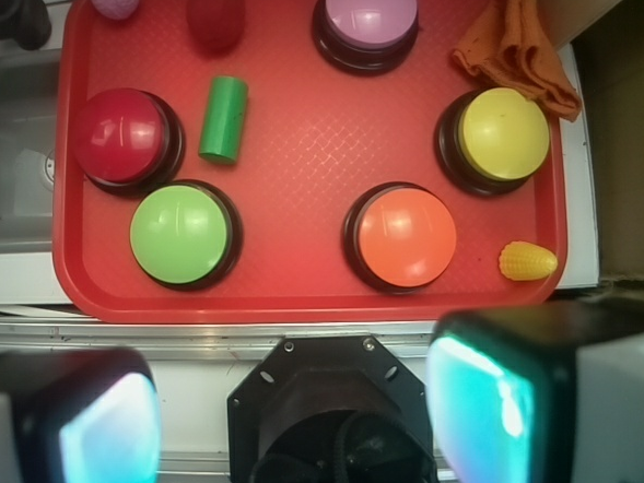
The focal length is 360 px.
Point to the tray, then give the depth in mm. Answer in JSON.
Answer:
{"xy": [293, 126], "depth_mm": 320}

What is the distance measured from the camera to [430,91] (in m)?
0.33

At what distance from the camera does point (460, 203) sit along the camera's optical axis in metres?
0.33

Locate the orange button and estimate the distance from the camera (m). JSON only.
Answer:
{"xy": [404, 236], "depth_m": 0.283}

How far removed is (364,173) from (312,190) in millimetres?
49

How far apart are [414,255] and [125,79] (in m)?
0.30

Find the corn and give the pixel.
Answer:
[529, 261]

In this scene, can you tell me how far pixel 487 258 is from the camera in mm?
328

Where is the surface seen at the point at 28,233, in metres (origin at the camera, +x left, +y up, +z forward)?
(0.276, 0.008, 0.309)

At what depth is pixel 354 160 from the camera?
32.4 cm

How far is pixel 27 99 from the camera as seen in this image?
0.31 m

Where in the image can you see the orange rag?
(516,49)

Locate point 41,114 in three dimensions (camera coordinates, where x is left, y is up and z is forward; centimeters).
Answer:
(27.1, 12.4, 31.4)

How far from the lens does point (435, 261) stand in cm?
28.5

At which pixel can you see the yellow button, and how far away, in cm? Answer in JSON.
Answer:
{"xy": [502, 136], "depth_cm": 29.1}

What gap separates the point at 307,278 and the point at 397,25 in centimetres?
22.4

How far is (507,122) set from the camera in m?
0.29

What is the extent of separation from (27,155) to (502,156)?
428 mm

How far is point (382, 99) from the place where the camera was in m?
0.33
